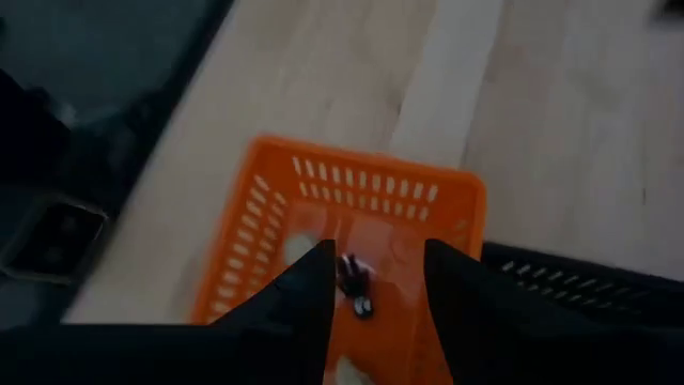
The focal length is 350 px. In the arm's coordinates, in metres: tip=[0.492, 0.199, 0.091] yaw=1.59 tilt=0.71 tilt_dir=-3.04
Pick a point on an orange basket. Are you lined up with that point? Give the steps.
Orange basket: pixel (376, 202)
Where the gripper would land if lowered straight down: (374, 283)
Gap right in the image ≈ 0.003 m
Gap up in the image ≈ 0.043 m
Image right, in the arm's axes = (cos(yaw), sin(yaw)) = (cos(1.59), sin(1.59)) = (-0.019, 1.000)
Image up, in the arm's axes = (-sin(yaw), cos(yaw)) = (-1.000, -0.019)
Move = gap right × image right + gap up × image up = 0.003 × (-0.019, 1.000) + 0.043 × (-1.000, -0.019) = (-0.043, 0.002) m
Goal = tip + move = (0.492, 0.199) + (-0.043, 0.002) = (0.449, 0.201) m
Distance to move = √((-0.043)² + 0.002²) = 0.043 m
Lined up (within 0.02 m)? 0.043 ≥ 0.02, so no
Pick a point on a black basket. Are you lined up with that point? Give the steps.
Black basket: pixel (618, 295)
Where the gripper would land if lowered straight down: (374, 283)
Gap right in the image ≈ 0.111 m
Gap up in the image ≈ -0.009 m
Image right, in the arm's axes = (cos(yaw), sin(yaw)) = (cos(1.59), sin(1.59)) = (-0.019, 1.000)
Image up, in the arm's axes = (-sin(yaw), cos(yaw)) = (-1.000, -0.019)
Move = gap right × image right + gap up × image up = 0.111 × (-0.019, 1.000) + (-0.009) × (-1.000, -0.019) = (0.007, 0.111) m
Goal = tip + move = (0.492, 0.199) + (0.007, 0.111) = (0.499, 0.310) m
Distance to move = √(0.007² + 0.111²) = 0.111 m
Lined up (within 0.02 m)? 0.111 ≥ 0.02, so no
